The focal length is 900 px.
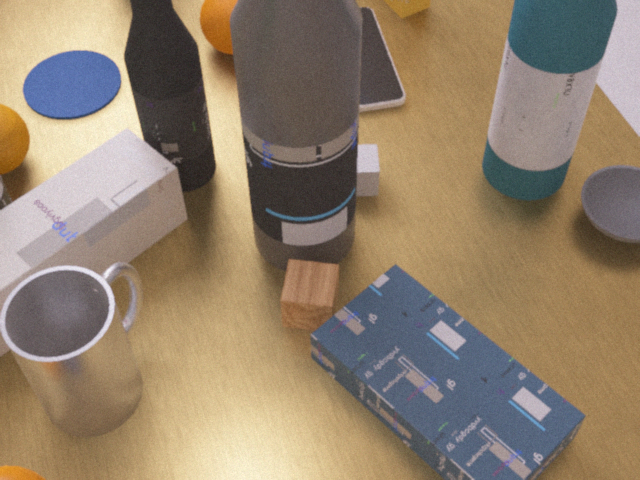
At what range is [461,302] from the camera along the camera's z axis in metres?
0.74

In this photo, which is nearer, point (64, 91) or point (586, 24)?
point (586, 24)

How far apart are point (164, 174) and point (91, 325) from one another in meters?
0.14

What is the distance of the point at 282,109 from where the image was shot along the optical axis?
602 mm

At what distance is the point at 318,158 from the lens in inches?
25.31

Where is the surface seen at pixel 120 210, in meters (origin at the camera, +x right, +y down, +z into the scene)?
(-0.159, -0.023, 0.714)

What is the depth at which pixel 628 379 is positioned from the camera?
0.69 m

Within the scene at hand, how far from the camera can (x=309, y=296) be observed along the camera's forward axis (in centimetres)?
69.3

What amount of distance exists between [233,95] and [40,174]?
19.9 centimetres

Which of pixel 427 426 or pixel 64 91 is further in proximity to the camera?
pixel 64 91

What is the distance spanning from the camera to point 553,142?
2.431 ft

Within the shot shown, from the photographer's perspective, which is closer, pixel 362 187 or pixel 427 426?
pixel 427 426

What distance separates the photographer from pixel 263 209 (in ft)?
2.31

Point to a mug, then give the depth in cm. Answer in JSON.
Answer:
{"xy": [65, 325], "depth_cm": 67.1}

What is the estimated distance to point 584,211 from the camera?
0.79 m

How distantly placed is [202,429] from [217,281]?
0.13m

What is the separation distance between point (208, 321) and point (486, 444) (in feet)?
0.80

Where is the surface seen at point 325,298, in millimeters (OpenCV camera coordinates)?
(4, 45, 692)

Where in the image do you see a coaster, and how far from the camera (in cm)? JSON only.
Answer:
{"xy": [72, 84], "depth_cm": 89.0}
